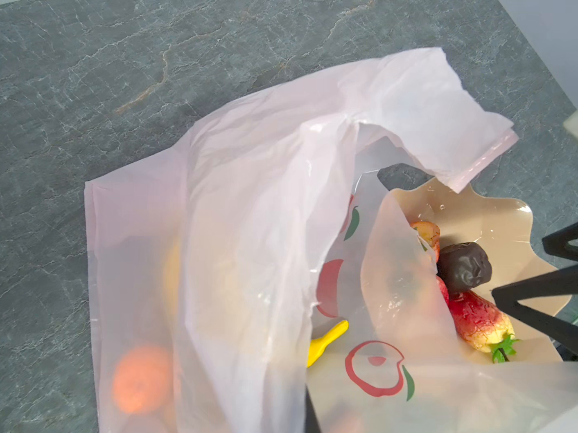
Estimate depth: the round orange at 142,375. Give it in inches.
11 inches
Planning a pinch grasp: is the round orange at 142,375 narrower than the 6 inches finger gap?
yep
